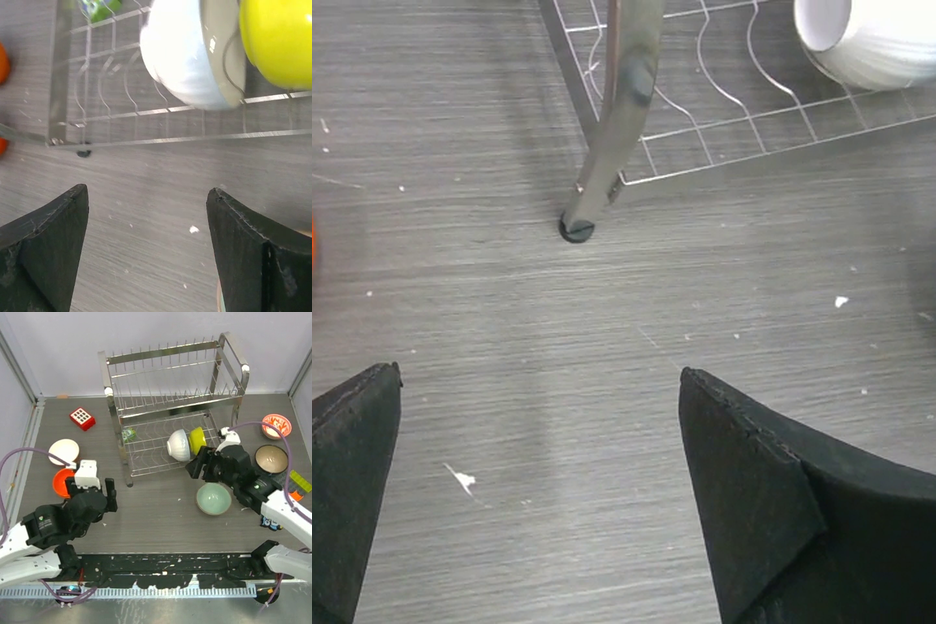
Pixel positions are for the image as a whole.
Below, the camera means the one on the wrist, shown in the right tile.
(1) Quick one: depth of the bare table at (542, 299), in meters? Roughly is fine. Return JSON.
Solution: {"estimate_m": 0.36}
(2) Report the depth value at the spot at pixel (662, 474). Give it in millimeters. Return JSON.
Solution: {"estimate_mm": 351}
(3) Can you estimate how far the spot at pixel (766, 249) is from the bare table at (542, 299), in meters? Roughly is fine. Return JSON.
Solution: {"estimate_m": 0.16}
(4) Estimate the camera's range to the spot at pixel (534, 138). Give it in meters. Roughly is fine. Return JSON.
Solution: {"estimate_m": 0.38}
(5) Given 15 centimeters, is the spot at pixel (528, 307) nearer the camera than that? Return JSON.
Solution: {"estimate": false}
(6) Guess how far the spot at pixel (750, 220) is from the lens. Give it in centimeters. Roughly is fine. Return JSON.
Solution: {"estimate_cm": 41}
